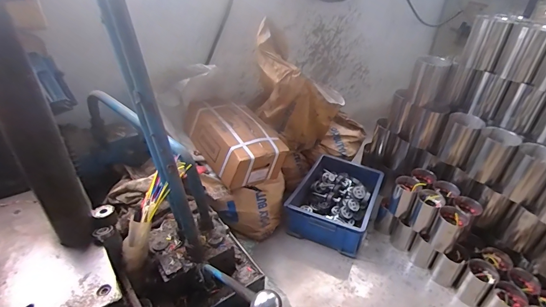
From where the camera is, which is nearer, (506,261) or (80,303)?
(80,303)

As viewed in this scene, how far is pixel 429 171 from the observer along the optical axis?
1152 mm

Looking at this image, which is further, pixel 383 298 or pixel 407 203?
pixel 407 203

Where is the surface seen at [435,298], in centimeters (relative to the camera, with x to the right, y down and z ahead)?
(53.2, 47.5, 96.9)

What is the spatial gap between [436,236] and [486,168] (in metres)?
0.286

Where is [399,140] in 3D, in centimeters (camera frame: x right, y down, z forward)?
(52.6, -5.4, 124.5)

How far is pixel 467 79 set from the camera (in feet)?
3.497

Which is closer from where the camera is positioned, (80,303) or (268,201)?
(80,303)

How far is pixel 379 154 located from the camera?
4.424 ft

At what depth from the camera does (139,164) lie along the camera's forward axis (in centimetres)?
101.7

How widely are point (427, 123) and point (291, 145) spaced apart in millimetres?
529

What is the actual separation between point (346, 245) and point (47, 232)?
2.730 ft

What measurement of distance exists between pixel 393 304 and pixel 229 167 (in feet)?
2.233

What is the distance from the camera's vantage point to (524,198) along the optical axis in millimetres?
902

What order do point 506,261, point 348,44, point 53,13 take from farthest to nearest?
1. point 348,44
2. point 506,261
3. point 53,13

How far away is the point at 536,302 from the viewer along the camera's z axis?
83.5cm

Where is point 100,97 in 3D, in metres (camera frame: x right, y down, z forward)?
(-0.472, -0.155, 0.916)

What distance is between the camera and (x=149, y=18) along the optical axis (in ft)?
3.536

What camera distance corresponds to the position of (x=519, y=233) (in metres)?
0.927

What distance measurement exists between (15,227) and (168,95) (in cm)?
72.0

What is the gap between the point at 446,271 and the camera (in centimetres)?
98.8

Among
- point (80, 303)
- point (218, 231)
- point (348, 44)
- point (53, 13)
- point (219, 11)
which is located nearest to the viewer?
point (80, 303)

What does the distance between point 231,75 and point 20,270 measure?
964mm
